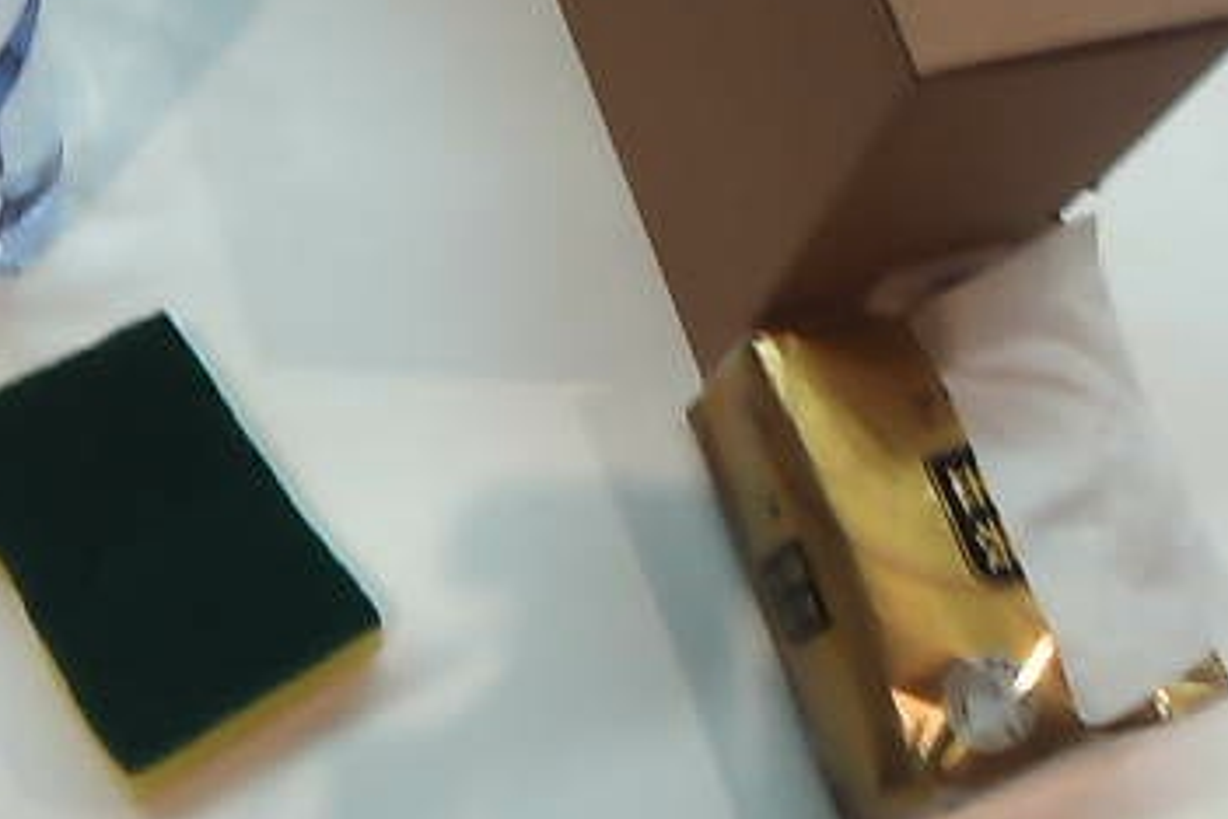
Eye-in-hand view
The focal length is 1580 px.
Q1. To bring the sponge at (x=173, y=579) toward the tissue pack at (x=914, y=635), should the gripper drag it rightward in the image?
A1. Yes

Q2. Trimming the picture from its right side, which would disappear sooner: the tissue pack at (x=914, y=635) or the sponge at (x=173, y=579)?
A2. The tissue pack

